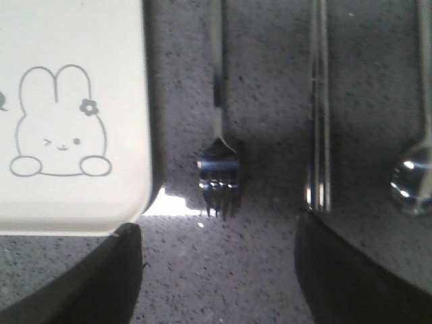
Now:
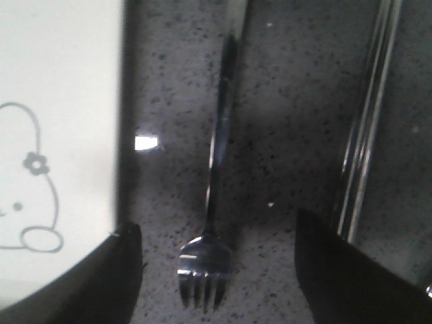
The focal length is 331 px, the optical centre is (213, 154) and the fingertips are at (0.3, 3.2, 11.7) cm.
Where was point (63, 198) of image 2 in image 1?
[109, 132]
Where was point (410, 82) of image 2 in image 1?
[344, 21]
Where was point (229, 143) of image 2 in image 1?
[225, 79]
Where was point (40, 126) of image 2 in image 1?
[90, 80]
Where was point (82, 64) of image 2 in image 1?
[117, 34]
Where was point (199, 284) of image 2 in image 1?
[218, 196]
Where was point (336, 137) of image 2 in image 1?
[301, 66]
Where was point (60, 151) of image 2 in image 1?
[106, 96]
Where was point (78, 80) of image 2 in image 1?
[115, 45]
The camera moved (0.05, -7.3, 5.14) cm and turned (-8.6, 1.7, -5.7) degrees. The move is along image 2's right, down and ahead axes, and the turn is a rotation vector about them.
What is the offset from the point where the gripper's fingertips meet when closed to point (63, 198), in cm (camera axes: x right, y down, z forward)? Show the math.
Same point in image 1: (109, 132)
Lens distortion: small
Without the rotation = (109, 132) rotated by (8.6, -1.7, 5.7) degrees = (101, 70)
Disparity in y = 70 − 198 = -128 px
Pixels from centre = 70 − 154 = -84 px
Depth = (focal length × move down − pixels from centre × move ahead) ÷ disparity = (331 × (-7.3) − (-84) × 5.14) ÷ (-128) = (-2416.3 − (-431.76)) ÷ (-128) = -1984.54 ÷ (-128) = 15.5 cm
Right of the camera = (x − centre x) × depth ÷ focal length = (63 − 213) × 15.5 ÷ 331 = -7.0 cm
Down from the camera = (y − centre y) × depth ÷ focal length = (198 − 154) × 15.5 ÷ 331 = 2.1 cm
From the fingertips = (right, down, depth) − fingertips = (-7.0, 2.1, 15.5) − (0.3, 3.2, 11.7) = (-7.3, -1.1, 3.8) cm
Is that point where the fingertips would close? no
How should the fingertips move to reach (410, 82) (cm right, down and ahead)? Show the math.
Same point in image 1: (344, 21)
Lens distortion: small
Without the rotation = (344, 21) rotated by (8.6, -1.7, 5.7) degrees = (358, -24)
Disparity in y = -24 − 82 = -106 px
Pixels from centre = -24 − 154 = -178 px
Depth = (focal length × move down − pixels from centre × move ahead) ÷ disparity = (331 × (-7.3) − (-178) × 5.14) ÷ (-106) = (-2416.3 − (-914.92)) ÷ (-106) = -1501.38 ÷ (-106) = 14.2 cm
Right of the camera ≈ 8.3 cm
Down from the camera ≈ -3.0 cm
From the fingertips = (right, down, depth) − fingertips = (8.3, -3.0, 14.2) − (0.3, 3.2, 11.7) = (8.0, -6.2, 2.5) cm
Is that point where the fingertips would close? no
